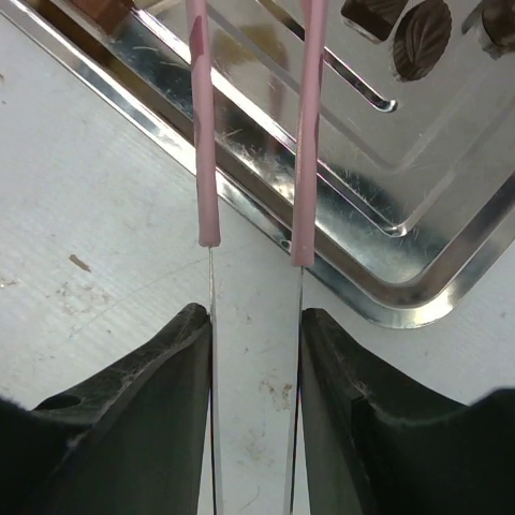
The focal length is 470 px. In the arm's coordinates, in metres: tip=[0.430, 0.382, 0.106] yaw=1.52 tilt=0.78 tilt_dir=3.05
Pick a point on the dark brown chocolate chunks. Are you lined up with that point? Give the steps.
Dark brown chocolate chunks: pixel (422, 38)
Where the gripper would land, going straight down: (249, 276)
Error right in the image: about 0.080 m
Error up in the image: about 0.114 m
Image right, in the arm's axes = (cos(yaw), sin(yaw)) = (cos(1.52), sin(1.52)) = (0.051, 0.999)
Image up, in the arm's axes = (-sin(yaw), cos(yaw)) = (-0.999, 0.051)
Move = error right * image right + error up * image up = 0.080 * (0.051, 0.999) + 0.114 * (-0.999, 0.051) = (-0.110, 0.086) m
Target = tip + move = (0.430, 0.382) + (-0.110, 0.086) = (0.320, 0.468) m
Length of the move = sqrt((-0.110)^2 + 0.086^2) = 0.140 m
Lined up (within 0.02 m)? 0.140 >= 0.02, so no
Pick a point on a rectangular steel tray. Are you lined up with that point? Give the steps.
Rectangular steel tray: pixel (477, 182)
Where the gripper would land, going straight down: (249, 276)
Error right in the image: about 0.119 m
Error up in the image: about 0.048 m
Image right, in the arm's axes = (cos(yaw), sin(yaw)) = (cos(1.52), sin(1.52)) = (0.051, 0.999)
Image up, in the arm's axes = (-sin(yaw), cos(yaw)) = (-0.999, 0.051)
Move = error right * image right + error up * image up = 0.119 * (0.051, 0.999) + 0.048 * (-0.999, 0.051) = (-0.042, 0.121) m
Target = tip + move = (0.430, 0.382) + (-0.042, 0.121) = (0.388, 0.503) m
Length of the move = sqrt((-0.042)^2 + 0.121^2) = 0.128 m
Lined up (within 0.02 m)? 0.128 >= 0.02, so no
